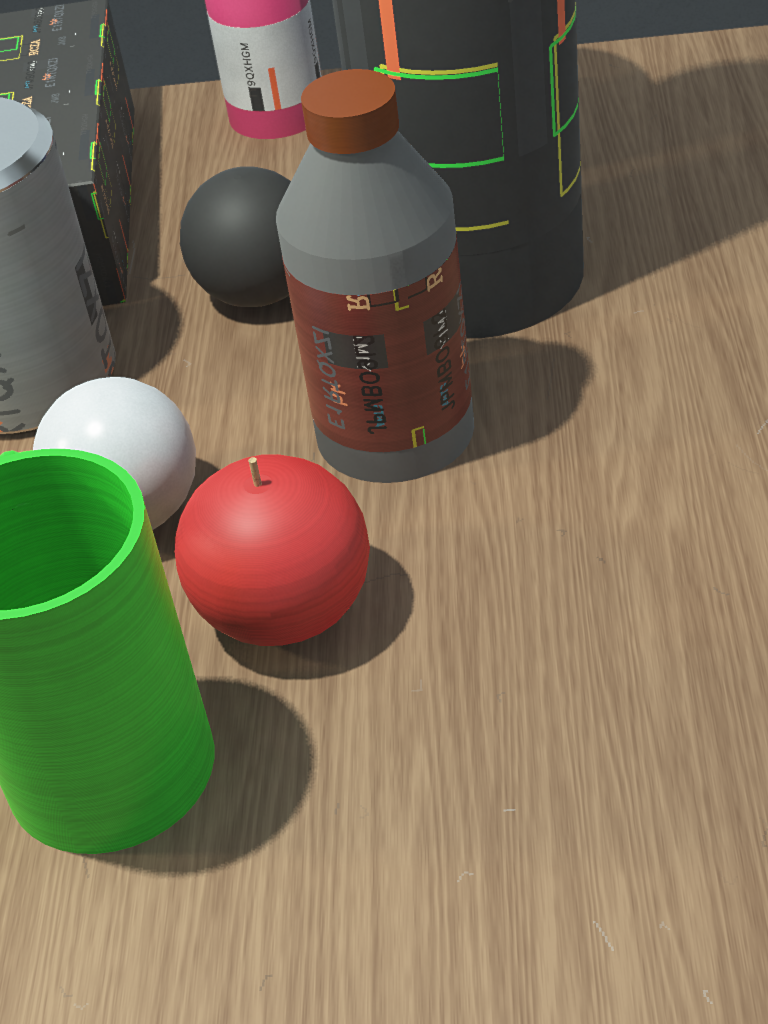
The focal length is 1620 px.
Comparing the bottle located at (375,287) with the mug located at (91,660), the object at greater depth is the bottle.
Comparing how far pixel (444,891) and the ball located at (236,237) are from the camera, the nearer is pixel (444,891).
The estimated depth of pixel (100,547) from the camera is 47.9cm.
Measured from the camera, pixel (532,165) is 59.6cm away.
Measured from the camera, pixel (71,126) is 67.9cm away.
